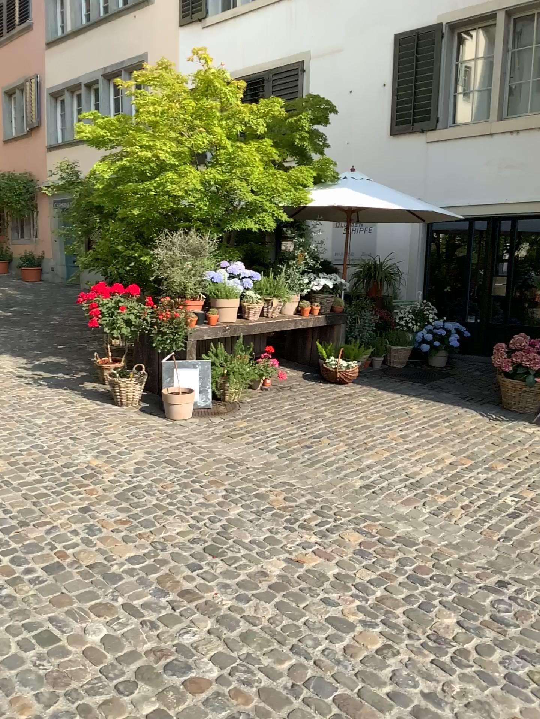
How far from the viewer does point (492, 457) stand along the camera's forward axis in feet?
15.6

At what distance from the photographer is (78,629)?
2291 mm

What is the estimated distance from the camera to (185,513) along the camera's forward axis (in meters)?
3.33

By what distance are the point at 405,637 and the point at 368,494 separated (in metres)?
1.47

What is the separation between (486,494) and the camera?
3.96 meters

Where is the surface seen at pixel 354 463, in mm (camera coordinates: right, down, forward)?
(611, 780, 4395)

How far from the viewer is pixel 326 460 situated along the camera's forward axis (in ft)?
14.5

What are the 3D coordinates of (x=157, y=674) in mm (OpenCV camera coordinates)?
(-395, 1103, 2082)

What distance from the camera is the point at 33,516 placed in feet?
10.4

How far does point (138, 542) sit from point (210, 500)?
0.65m

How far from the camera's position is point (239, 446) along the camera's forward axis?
4.58 metres

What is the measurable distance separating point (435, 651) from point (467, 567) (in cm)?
75

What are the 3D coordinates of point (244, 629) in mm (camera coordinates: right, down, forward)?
(-104, 1071, 2357)

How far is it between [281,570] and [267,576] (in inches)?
3.4

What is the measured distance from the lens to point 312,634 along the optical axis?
235 centimetres

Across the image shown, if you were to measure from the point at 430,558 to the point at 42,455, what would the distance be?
2624 mm

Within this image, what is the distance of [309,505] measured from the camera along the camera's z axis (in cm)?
358
